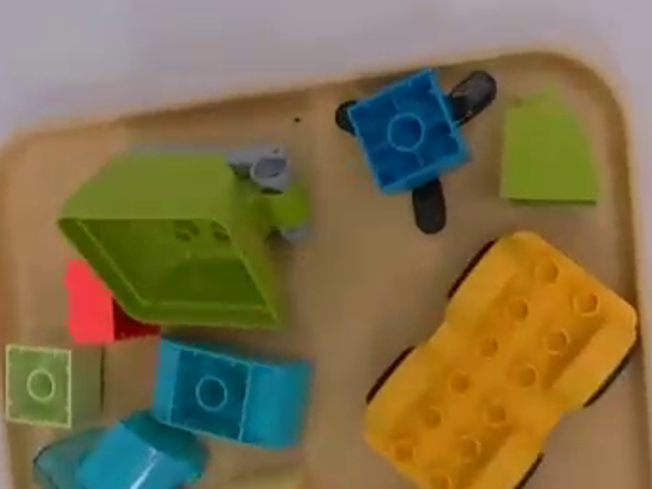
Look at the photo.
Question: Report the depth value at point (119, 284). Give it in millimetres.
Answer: 286 millimetres

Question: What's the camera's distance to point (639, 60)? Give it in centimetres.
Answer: 25.9 centimetres

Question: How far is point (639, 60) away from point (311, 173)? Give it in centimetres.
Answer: 12.8 centimetres

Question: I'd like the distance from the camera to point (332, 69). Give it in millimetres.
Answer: 299 millimetres

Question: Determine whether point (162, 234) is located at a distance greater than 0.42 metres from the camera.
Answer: No

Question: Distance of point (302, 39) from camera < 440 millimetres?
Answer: Yes

